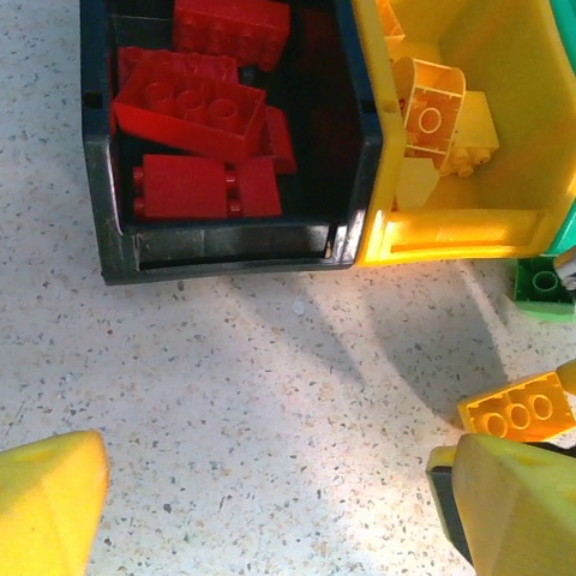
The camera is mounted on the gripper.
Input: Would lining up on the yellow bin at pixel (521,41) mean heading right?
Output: yes
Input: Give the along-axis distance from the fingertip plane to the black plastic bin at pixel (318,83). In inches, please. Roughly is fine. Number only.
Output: 8
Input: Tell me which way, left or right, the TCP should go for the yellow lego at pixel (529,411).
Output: right
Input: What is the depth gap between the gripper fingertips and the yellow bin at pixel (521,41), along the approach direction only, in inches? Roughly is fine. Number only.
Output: 9
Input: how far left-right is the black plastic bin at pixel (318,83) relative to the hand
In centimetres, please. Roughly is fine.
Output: right: 2
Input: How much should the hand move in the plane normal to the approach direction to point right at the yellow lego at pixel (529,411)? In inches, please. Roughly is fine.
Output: right: 5, down: 4
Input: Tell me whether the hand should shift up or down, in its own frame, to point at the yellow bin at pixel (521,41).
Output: up
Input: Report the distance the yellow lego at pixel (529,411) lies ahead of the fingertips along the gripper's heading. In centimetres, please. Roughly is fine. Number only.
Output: 13
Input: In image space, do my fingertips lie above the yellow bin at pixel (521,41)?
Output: no
